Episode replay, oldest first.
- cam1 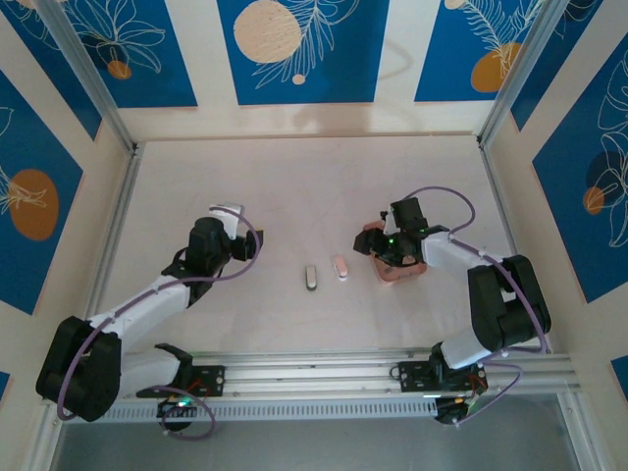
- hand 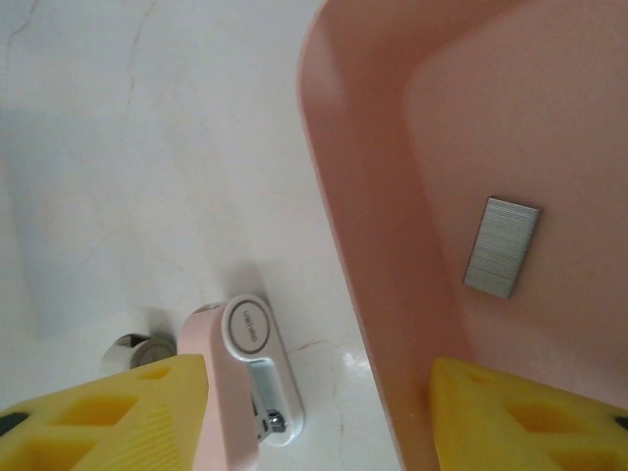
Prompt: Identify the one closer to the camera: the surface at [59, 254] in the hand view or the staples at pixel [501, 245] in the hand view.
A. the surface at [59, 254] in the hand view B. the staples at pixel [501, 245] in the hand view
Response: B.

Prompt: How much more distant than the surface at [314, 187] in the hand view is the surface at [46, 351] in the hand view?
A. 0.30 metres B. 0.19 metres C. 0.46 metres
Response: B.

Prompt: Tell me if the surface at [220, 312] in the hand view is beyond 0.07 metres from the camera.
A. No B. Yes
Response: B.

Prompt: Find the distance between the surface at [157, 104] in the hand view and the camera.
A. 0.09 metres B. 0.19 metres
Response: B.

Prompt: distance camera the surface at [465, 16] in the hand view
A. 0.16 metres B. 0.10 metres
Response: B.

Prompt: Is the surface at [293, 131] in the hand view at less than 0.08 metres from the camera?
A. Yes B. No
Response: B.

